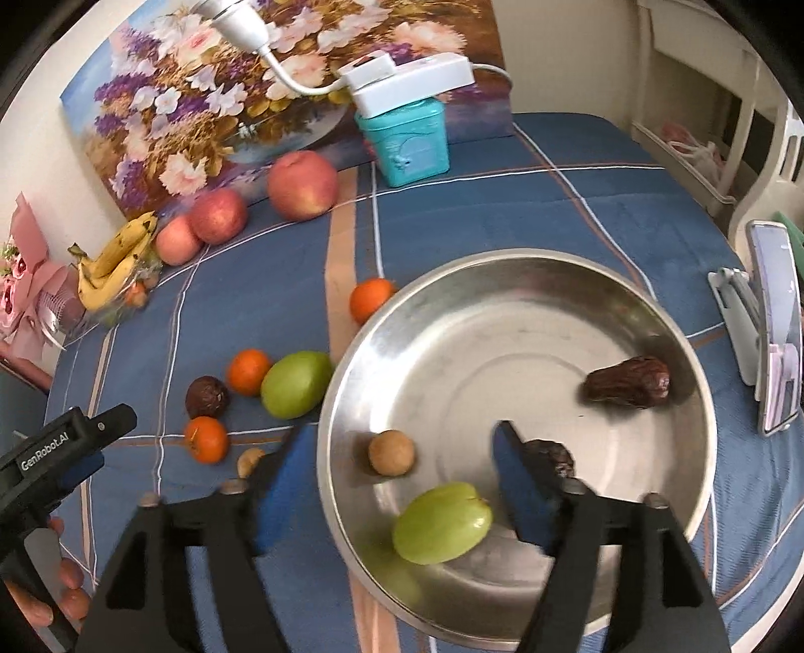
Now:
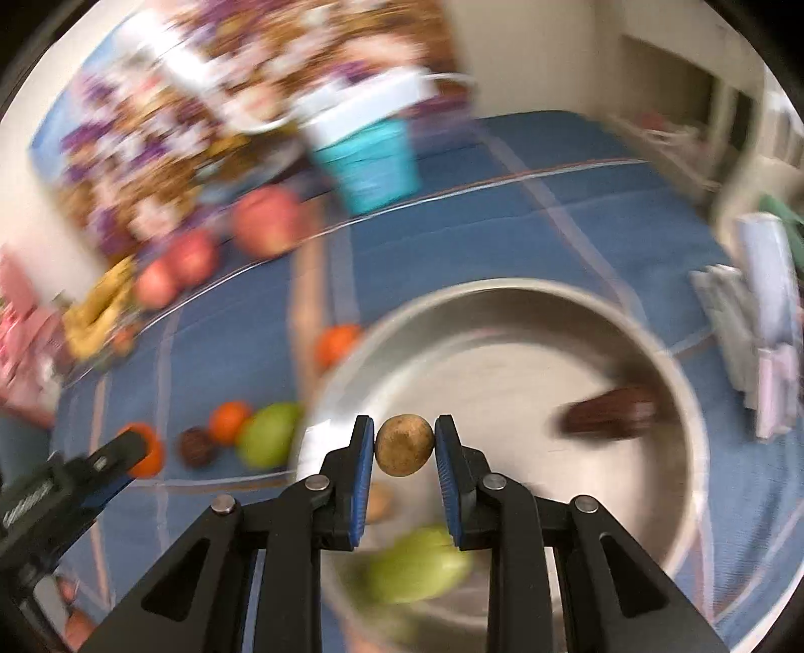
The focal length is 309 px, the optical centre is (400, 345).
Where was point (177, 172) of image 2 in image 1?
[211, 130]
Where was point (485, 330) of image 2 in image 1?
[515, 296]
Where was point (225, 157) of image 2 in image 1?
[263, 121]
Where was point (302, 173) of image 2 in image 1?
[339, 143]
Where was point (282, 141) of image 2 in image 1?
[323, 110]
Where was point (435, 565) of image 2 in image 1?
[464, 518]
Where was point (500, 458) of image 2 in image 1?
[528, 418]
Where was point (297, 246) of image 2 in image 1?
[330, 210]
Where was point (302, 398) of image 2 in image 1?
[330, 347]
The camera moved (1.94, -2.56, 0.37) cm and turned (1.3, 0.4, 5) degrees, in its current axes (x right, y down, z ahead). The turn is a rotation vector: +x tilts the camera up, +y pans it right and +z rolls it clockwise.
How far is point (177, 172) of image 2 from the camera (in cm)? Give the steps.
Same point in image 1: (211, 130)
Lens distortion: too large to triangulate
Depth: about 26.4 cm
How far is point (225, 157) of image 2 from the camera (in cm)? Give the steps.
Same point in image 1: (263, 121)
Lens distortion: too large to triangulate
Depth: about 27.3 cm
